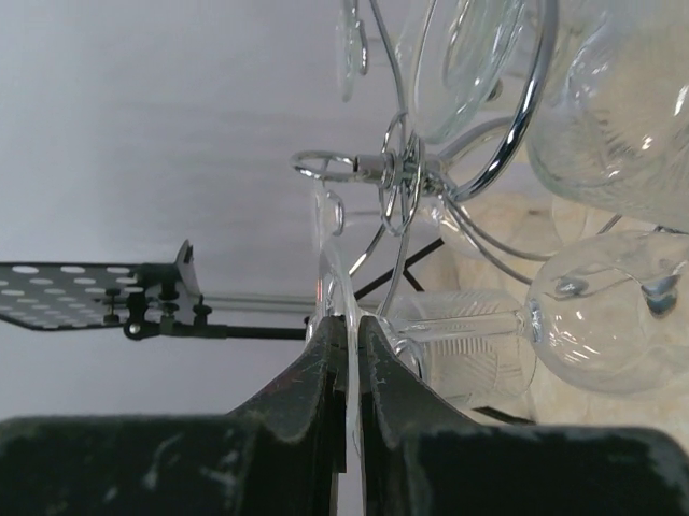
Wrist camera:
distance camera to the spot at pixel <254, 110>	628 millimetres
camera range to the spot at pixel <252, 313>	1042 millimetres
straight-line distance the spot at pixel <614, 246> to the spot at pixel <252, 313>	929 millimetres
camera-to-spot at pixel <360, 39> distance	251 millimetres
